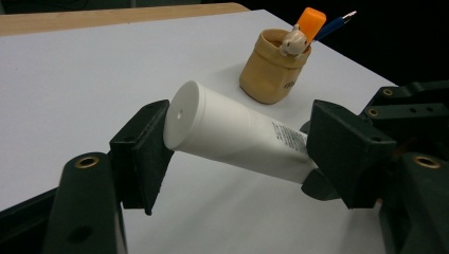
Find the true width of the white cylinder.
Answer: about 2.1 centimetres
